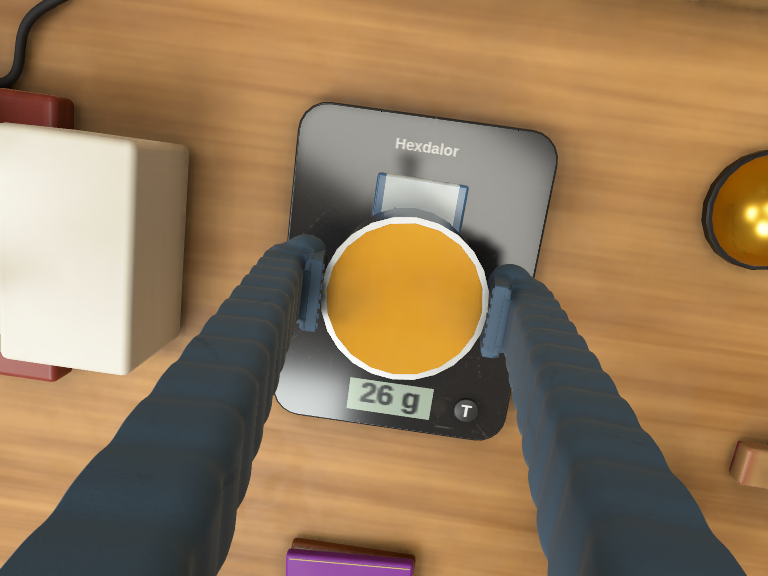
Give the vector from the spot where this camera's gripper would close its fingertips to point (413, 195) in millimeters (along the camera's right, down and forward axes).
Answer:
(8, -63, 47)

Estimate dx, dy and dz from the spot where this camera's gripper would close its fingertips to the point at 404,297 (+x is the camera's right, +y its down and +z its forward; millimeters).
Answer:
(-1, 2, -21)

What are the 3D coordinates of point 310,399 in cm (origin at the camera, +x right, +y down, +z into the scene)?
(-5.3, 8.1, 39.0)

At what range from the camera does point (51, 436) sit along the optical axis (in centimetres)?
42.7

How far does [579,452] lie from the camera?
0.388 ft

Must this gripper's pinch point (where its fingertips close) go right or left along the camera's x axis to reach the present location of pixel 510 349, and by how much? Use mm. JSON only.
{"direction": "right", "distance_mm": 45}

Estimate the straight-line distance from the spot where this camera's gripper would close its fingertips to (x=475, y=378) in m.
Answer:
0.113

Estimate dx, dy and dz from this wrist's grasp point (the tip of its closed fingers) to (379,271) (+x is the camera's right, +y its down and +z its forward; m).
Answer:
(-0.014, -0.012, -0.024)

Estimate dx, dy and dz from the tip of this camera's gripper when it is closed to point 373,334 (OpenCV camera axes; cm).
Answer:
(-1.7, 2.1, -1.6)

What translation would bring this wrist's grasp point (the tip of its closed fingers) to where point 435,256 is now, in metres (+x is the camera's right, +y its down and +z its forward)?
(0.015, -0.019, -0.027)

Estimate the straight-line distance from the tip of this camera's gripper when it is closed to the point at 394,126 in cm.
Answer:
11.5

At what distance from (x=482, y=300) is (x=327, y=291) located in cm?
8.1

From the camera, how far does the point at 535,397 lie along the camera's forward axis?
0.163m

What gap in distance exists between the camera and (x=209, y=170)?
375 mm

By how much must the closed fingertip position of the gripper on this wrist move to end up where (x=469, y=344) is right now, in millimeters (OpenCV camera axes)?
(34, 27, -17)

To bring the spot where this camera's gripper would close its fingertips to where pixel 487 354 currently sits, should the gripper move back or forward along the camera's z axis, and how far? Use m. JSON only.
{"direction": "back", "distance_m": 0.029}

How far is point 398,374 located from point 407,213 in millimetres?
87

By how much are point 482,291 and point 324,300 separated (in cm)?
8.2

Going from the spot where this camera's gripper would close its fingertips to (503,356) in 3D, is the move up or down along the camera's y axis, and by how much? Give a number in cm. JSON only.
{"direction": "down", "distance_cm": 4.5}

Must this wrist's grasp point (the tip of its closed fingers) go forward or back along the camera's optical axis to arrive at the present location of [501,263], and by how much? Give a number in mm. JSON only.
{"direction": "forward", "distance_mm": 60}
